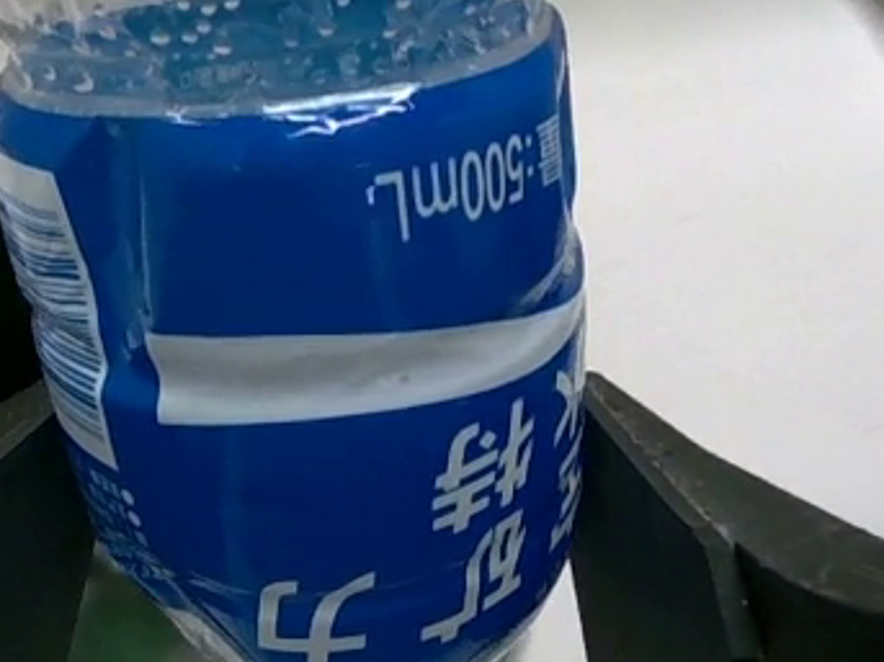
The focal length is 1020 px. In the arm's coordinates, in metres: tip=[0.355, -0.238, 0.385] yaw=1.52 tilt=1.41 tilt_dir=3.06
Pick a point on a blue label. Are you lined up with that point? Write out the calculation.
Blue label: pixel (297, 346)
Going straight down, the gripper lands at: (330, 391)
Gap right in the image ≈ -0.011 m
Gap up in the image ≈ -0.021 m (as if seen from straight overhead; perspective puts the point's pixel above the landing spot)
Image right, in the arm's axes = (cos(yaw), sin(yaw)) = (cos(1.52), sin(1.52)) = (0.051, 0.999)
Image up, in the arm's axes = (-sin(yaw), cos(yaw)) = (-0.999, 0.051)
Move = gap right × image right + gap up × image up = -0.011 × (0.051, 0.999) + (-0.021) × (-0.999, 0.051) = (0.020, -0.012) m
Goal = tip + move = (0.355, -0.238) + (0.020, -0.012) = (0.375, -0.250) m
Distance to move = √(0.020² + (-0.012)²) = 0.023 m
Lined up (within 0.02 m)? 0.023 ≥ 0.02, so no
